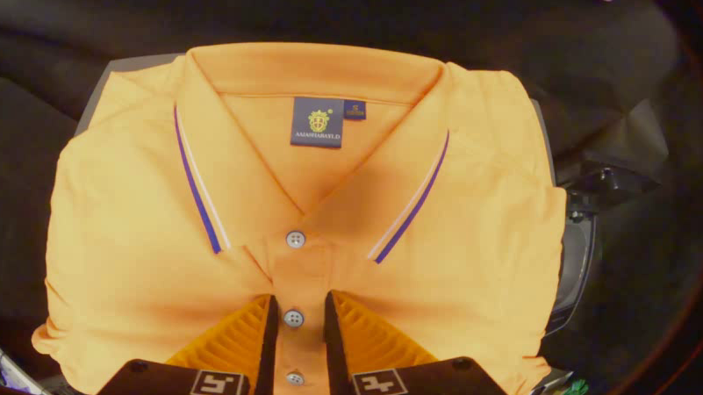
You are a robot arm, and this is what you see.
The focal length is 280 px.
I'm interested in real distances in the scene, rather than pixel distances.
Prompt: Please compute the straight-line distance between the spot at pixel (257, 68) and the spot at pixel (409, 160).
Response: About 97 millimetres

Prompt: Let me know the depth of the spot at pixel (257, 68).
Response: About 129 millimetres

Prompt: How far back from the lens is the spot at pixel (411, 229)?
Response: About 139 millimetres

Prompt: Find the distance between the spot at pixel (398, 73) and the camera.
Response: About 139 millimetres

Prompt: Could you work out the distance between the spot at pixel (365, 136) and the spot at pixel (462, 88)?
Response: About 92 millimetres

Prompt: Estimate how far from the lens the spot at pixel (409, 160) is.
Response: About 138 millimetres

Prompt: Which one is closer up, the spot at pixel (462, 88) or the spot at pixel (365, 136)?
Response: The spot at pixel (365, 136)

